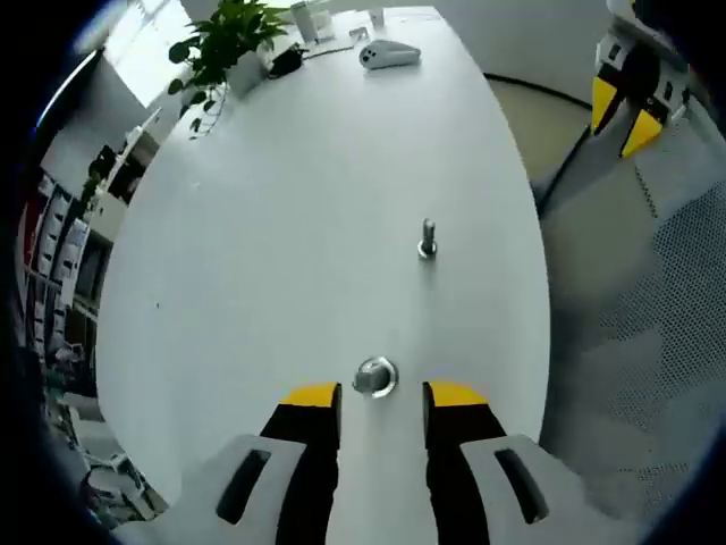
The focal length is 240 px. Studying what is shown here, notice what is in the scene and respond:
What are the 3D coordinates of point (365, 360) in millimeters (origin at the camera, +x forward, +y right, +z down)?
(225, -12, 81)

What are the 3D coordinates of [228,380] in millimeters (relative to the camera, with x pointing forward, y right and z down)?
(242, -190, 132)

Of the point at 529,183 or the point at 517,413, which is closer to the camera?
the point at 517,413

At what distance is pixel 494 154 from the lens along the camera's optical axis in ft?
0.884

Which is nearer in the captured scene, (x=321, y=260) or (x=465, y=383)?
(x=465, y=383)

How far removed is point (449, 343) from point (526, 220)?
0.167 metres

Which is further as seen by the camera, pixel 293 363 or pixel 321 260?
pixel 321 260

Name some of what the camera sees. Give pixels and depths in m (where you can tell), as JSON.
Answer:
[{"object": "potted plant", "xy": [221, 40]}, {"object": "washer-like flange", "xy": [374, 376]}, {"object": "pale controller", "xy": [389, 53]}, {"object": "white round table", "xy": [262, 227], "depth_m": 0.295}, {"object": "thinner threaded stud", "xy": [428, 241], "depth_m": 0.212}]

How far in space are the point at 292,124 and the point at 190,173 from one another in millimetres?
294

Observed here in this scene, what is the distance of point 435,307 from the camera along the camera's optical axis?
0.229 meters

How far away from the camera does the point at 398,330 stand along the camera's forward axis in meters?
0.229

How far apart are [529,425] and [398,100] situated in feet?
1.648

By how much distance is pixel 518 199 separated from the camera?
246 millimetres

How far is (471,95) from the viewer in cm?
31.9

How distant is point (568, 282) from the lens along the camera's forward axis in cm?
20.3

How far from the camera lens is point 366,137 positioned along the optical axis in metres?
0.312

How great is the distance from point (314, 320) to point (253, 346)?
0.089 meters

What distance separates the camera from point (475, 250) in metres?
0.238
